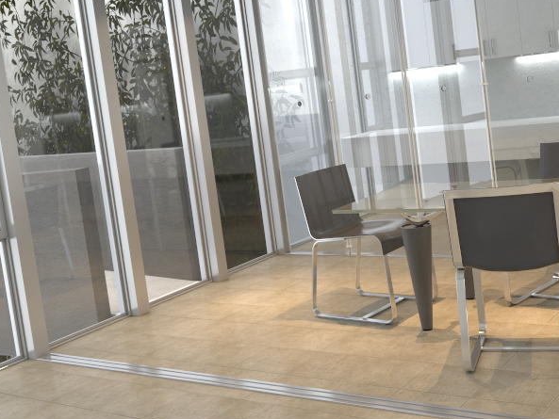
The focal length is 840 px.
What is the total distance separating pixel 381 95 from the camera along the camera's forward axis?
6646 mm

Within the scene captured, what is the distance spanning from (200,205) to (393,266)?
5.27 feet

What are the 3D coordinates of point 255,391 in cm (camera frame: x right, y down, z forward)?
(-12, 92, 429)

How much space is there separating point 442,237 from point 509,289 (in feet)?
5.00

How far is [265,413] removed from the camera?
4.00 m

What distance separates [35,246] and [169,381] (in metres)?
1.48

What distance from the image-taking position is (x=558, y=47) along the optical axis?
5.78m

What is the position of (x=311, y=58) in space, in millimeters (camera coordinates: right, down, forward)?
(268, -1260, 6920)

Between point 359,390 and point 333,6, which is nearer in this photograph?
point 359,390

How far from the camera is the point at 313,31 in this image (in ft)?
22.5

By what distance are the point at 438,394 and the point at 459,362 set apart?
1.37ft

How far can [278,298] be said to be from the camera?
6.03 metres

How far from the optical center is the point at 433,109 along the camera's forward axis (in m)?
6.41

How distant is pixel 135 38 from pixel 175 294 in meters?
1.98

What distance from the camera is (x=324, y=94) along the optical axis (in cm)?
691

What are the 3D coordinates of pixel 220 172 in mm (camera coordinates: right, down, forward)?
(-495, -308, 6964)

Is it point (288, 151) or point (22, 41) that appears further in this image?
point (288, 151)

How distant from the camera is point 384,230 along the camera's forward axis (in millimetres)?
5309

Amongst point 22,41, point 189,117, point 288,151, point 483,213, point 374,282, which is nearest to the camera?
point 483,213

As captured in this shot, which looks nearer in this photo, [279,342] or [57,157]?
[279,342]

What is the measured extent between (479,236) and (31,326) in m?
2.88

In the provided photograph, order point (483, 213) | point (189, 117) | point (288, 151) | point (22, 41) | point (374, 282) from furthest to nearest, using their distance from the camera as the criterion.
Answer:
point (288, 151) > point (189, 117) > point (374, 282) > point (22, 41) > point (483, 213)

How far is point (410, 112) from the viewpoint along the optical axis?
21.5ft
